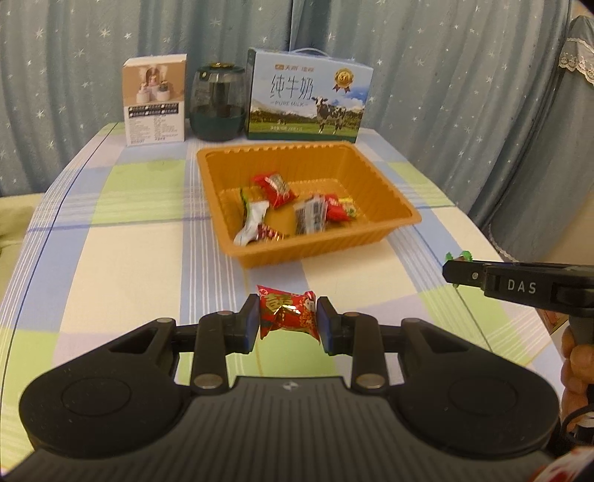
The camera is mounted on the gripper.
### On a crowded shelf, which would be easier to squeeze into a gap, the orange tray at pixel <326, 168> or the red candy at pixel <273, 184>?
the red candy

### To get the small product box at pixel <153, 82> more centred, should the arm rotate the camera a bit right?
no

